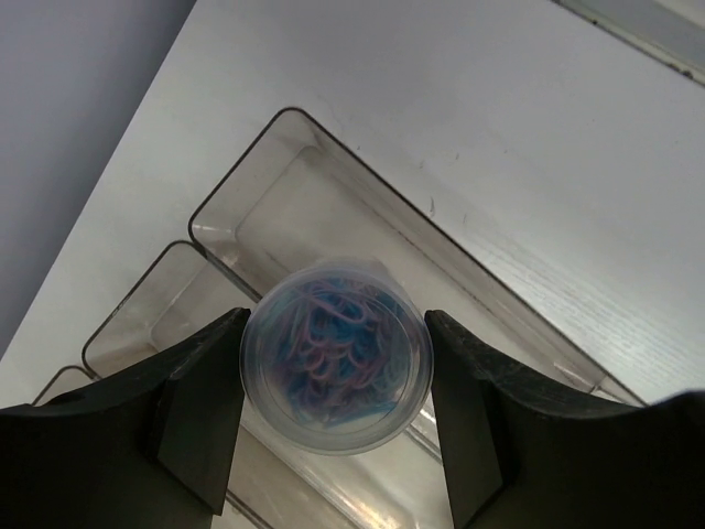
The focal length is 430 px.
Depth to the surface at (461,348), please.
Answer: 10.4 centimetres
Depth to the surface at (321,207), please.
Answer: 25.3 centimetres
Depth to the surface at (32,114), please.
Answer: 21.8 centimetres
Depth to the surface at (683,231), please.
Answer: 24.6 centimetres
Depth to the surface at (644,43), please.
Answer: 25.0 centimetres
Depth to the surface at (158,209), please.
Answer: 25.9 centimetres
